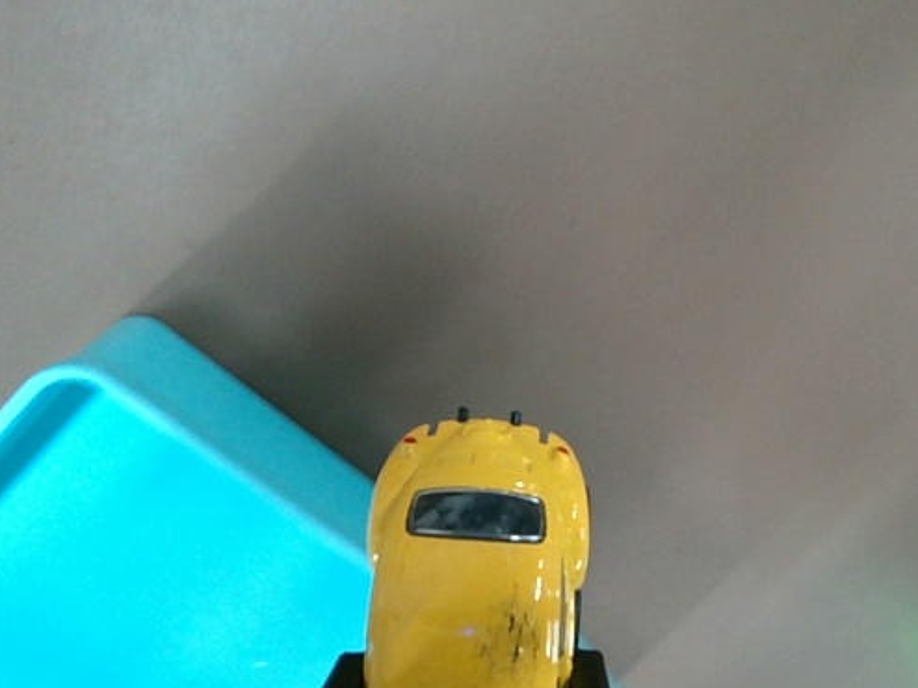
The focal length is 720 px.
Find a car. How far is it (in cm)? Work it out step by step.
Position in the image: (480, 502)
Opposite edges: (369, 628), (574, 642)
Span in pixels = √((574 − 369)² + (642 − 628)²) = 205 px
Real span ≈ 3.9 cm
Depth = focal length × real span ÷ span in pixels = 720 × 3.9 ÷ 205 = 13.7 cm
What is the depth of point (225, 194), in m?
0.281
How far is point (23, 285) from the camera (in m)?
0.272
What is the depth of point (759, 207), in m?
0.351
